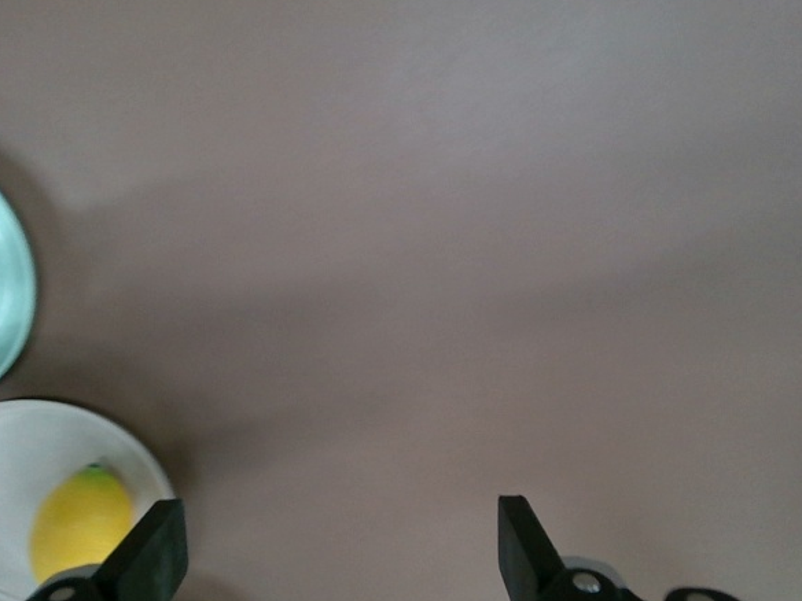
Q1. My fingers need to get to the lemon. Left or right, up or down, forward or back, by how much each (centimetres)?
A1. left by 18.2 / down by 9.7 / forward by 17.4

